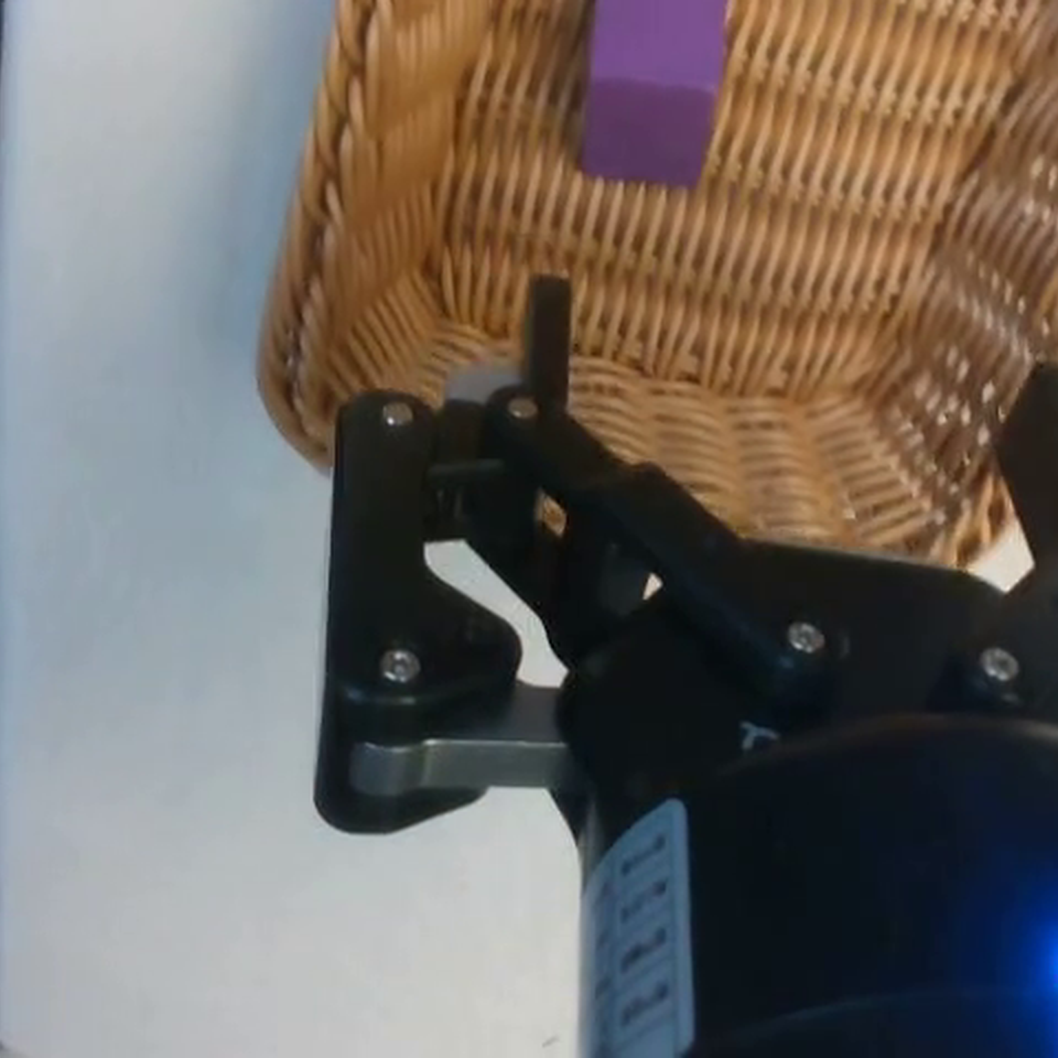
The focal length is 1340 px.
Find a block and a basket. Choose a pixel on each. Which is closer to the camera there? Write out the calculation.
Block: pixel (653, 89), depth ≈ 30.4 cm
Basket: pixel (838, 245), depth ≈ 35.4 cm
Depths: 30.4 < 35.4
Closer: block
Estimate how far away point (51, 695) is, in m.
0.461
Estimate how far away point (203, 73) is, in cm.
35.0
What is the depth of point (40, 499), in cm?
42.0
